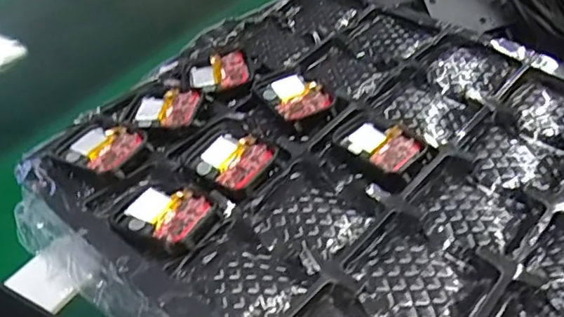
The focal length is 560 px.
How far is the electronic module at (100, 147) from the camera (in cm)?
28.5
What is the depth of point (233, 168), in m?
0.28
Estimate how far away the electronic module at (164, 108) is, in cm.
31.4
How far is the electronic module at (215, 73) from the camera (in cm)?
34.1
